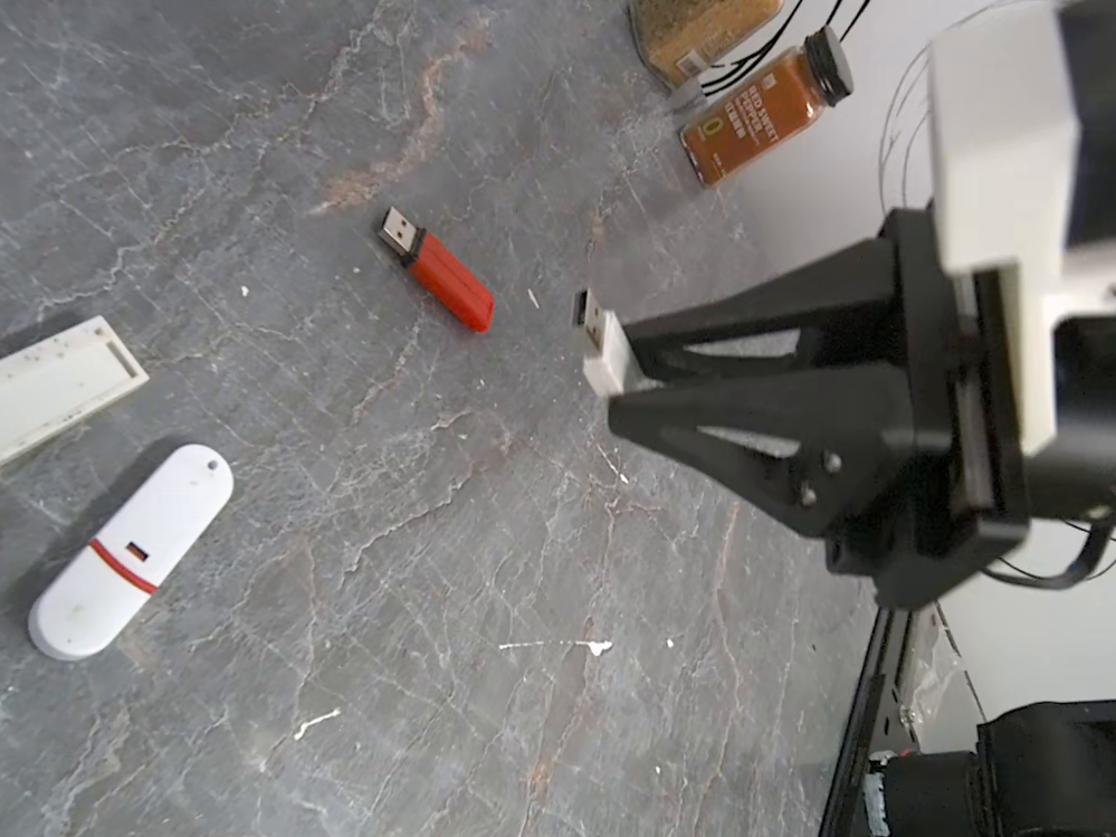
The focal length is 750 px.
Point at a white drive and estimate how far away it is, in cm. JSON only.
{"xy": [120, 570], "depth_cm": 17.6}
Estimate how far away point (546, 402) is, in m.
0.33
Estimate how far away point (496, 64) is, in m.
0.37
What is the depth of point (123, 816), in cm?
17.1
